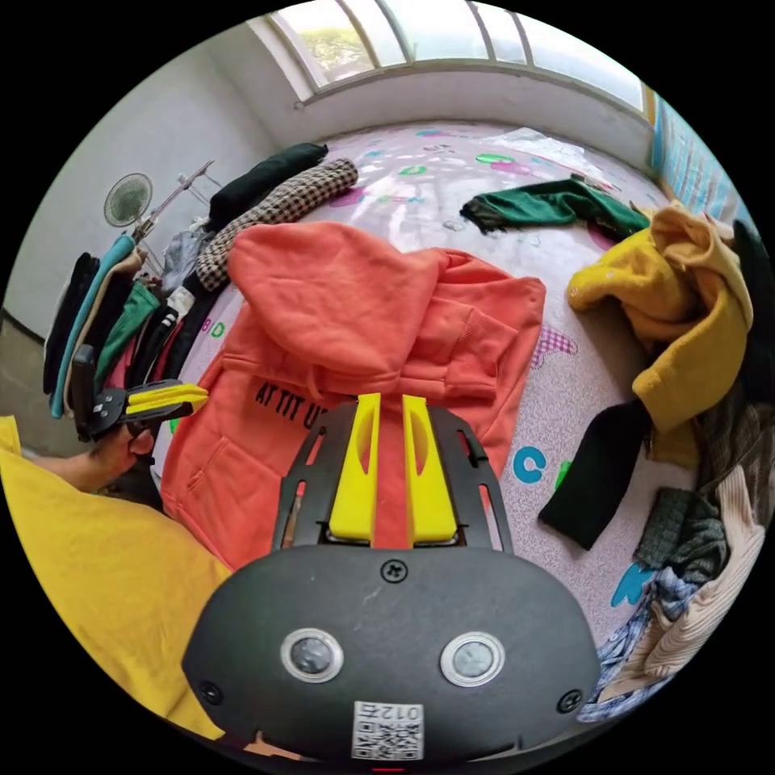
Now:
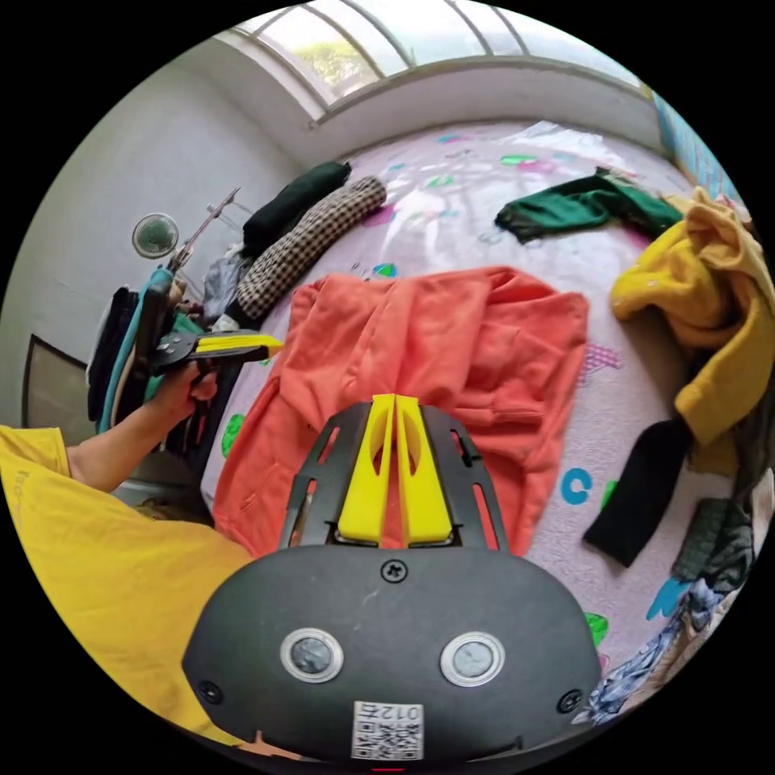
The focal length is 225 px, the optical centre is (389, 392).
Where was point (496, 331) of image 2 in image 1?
[450, 307]
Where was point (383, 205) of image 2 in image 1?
[353, 187]
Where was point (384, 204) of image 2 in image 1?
[354, 186]
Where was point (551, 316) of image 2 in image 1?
[507, 297]
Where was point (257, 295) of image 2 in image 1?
[215, 267]
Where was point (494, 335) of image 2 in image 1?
[448, 311]
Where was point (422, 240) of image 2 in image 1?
[387, 222]
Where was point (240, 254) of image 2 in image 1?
[203, 228]
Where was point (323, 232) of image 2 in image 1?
[289, 207]
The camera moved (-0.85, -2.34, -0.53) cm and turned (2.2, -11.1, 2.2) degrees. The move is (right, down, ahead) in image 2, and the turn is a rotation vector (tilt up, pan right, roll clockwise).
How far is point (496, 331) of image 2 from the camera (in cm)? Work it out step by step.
Same point in image 1: (450, 307)
Lens distortion: too large to triangulate
Depth ≈ 24.7 cm
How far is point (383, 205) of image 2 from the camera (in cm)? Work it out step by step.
Same point in image 1: (353, 187)
Lens distortion: too large to triangulate
Depth ≈ 52.8 cm
